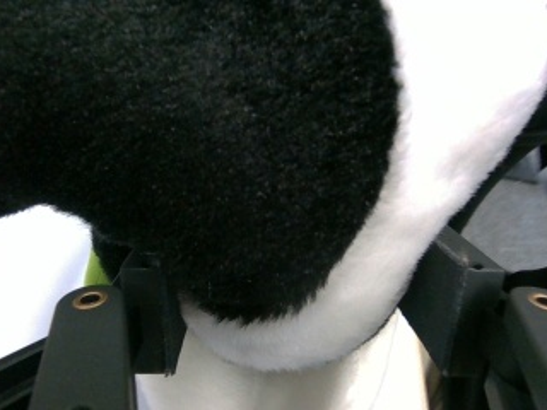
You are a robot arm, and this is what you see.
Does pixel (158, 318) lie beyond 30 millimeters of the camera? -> Yes
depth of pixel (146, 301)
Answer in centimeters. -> About 7.5 centimeters.
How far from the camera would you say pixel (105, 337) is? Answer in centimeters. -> 6.0 centimeters or so.
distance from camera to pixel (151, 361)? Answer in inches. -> Roughly 3.1 inches.
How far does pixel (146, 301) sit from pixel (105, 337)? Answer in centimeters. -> Around 1.6 centimeters.
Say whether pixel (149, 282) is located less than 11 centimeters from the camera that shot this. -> Yes
